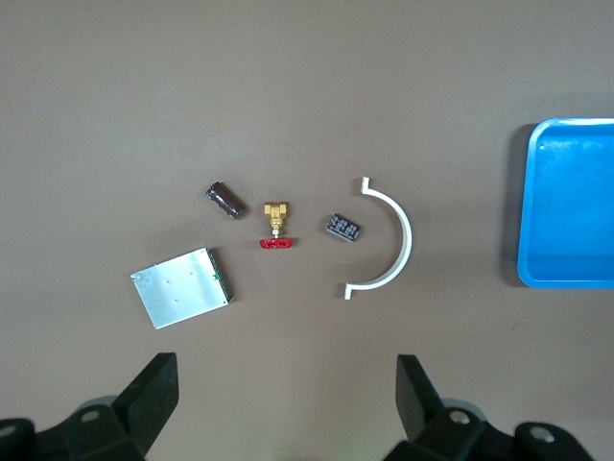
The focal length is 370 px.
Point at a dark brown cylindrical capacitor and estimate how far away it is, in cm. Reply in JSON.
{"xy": [218, 192], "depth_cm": 57.8}
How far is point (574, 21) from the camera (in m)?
0.557
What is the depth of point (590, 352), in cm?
64.2
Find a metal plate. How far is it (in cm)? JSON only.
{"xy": [179, 288], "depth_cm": 58.8}
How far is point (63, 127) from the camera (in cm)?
58.6
